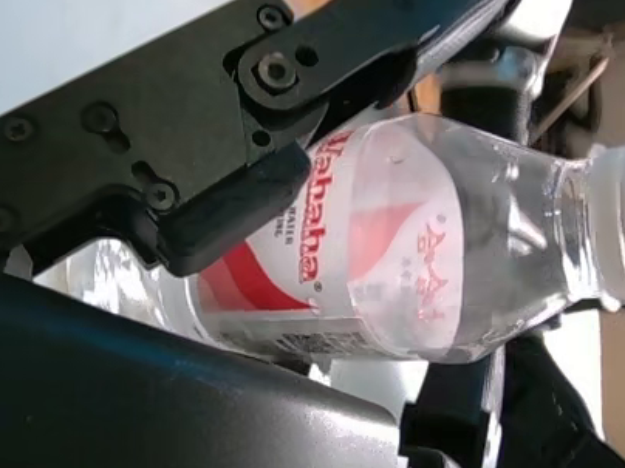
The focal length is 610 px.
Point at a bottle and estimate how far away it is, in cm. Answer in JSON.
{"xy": [433, 237], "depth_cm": 12.0}
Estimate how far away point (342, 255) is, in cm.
12.6
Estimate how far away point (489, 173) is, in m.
0.121
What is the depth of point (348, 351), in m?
0.139
